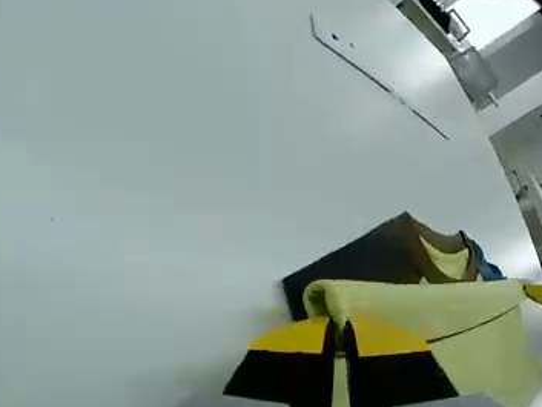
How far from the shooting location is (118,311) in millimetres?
101

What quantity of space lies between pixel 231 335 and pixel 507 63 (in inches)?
181.36

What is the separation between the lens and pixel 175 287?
0.390 feet

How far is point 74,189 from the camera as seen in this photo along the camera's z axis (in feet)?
0.357

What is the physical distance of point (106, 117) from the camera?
0.129 metres

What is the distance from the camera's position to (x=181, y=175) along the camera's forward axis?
143 millimetres

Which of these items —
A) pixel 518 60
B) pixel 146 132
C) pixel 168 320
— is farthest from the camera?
pixel 518 60

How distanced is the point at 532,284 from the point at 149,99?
0.440 metres

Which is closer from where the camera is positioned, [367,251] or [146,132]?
[146,132]

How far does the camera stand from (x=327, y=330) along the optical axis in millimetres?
111

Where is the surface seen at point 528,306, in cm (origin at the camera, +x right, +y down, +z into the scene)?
(40.6, 18.1, 38.2)

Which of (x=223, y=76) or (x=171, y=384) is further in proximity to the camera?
(x=223, y=76)

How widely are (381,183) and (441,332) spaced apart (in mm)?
126

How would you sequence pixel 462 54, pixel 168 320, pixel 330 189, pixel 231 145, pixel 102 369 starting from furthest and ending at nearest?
pixel 462 54, pixel 330 189, pixel 231 145, pixel 168 320, pixel 102 369

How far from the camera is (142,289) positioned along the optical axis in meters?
0.111

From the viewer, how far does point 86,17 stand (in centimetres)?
13.8

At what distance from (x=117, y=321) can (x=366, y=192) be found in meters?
0.185

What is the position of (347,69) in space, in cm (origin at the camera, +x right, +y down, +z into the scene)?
(7.8, -14.1, 31.4)

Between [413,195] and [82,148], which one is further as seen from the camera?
[413,195]

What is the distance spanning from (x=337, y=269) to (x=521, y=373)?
0.915ft

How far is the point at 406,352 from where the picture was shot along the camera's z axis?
85 mm

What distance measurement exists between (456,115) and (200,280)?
0.643m

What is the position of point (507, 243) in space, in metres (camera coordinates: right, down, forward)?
(0.388, 0.075, 0.432)
